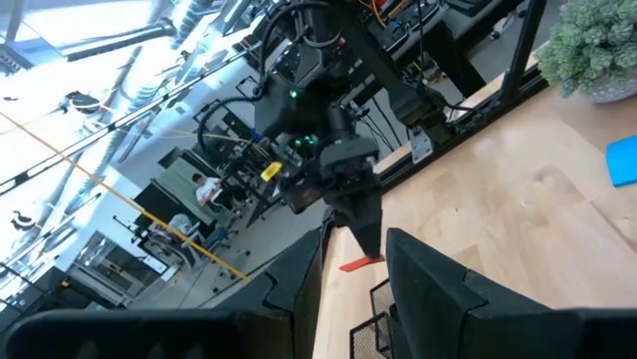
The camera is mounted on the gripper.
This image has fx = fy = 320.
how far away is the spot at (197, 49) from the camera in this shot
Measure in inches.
197 in

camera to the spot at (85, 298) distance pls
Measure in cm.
224 cm

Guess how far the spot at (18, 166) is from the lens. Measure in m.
3.55 m

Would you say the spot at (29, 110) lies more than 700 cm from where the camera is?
no

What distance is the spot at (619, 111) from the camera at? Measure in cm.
43 cm

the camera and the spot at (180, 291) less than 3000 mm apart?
no

